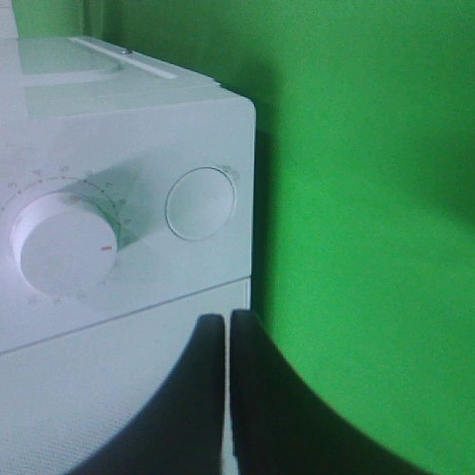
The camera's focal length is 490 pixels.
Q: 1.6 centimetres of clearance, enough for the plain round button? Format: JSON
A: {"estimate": false}
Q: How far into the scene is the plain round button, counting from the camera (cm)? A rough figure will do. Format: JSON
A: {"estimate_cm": 22}
